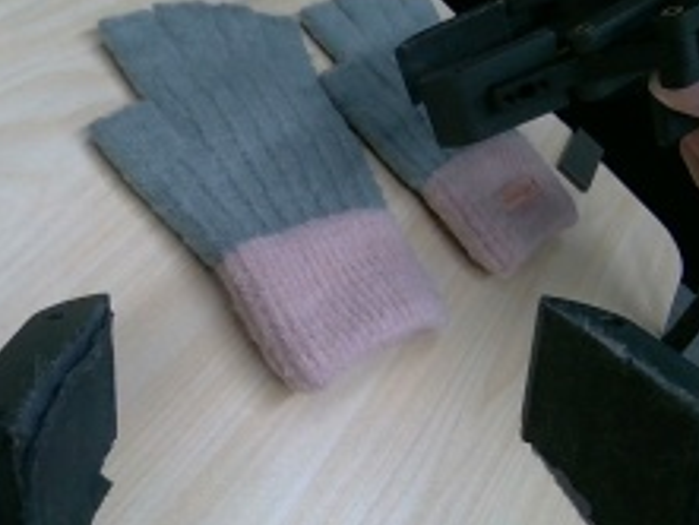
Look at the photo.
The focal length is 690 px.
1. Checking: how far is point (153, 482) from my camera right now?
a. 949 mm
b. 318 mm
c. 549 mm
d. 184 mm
d. 184 mm
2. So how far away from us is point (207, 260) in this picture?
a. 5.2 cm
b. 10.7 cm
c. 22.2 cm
c. 22.2 cm
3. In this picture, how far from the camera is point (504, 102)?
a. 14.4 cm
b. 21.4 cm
b. 21.4 cm
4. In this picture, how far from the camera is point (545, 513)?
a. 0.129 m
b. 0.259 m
b. 0.259 m
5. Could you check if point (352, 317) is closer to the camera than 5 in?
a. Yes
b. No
b. No
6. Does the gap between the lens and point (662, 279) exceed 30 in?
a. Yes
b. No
b. No
